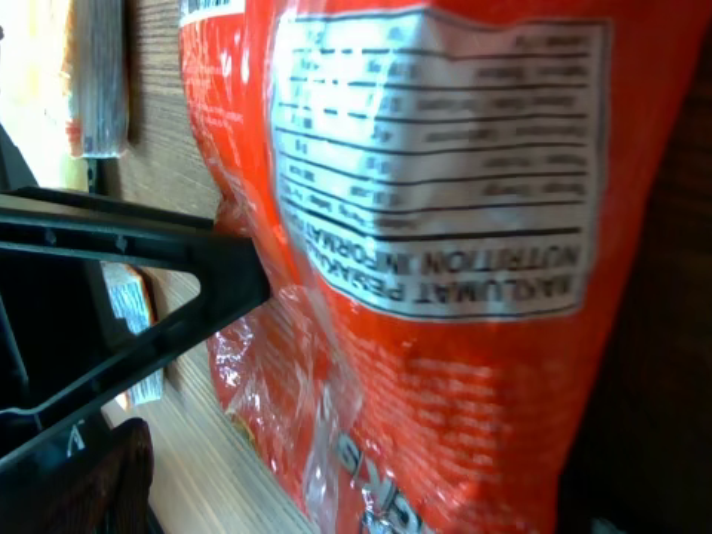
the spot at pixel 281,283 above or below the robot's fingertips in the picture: above
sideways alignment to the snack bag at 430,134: right: 1.2 centimetres
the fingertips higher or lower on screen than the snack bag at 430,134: lower
